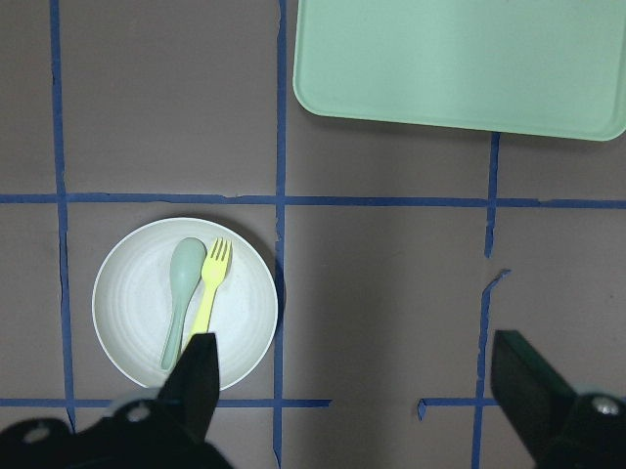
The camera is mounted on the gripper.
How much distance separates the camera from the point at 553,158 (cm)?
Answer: 50.5 centimetres
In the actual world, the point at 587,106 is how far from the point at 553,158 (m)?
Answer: 0.066 metres
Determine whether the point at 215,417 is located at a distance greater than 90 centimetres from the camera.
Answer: no
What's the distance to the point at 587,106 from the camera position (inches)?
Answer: 19.6 inches
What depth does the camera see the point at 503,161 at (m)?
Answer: 0.503 metres
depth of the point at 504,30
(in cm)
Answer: 48.5 centimetres
